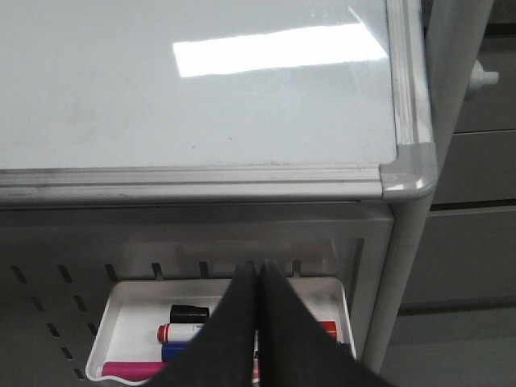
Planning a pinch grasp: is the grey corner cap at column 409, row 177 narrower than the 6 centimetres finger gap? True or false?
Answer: true
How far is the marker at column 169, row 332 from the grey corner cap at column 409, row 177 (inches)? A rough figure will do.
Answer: 9 inches
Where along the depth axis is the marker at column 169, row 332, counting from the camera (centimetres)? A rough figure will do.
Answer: 32 centimetres
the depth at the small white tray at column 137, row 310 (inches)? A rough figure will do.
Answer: 14 inches
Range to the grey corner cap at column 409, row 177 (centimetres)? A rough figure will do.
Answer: 22 centimetres
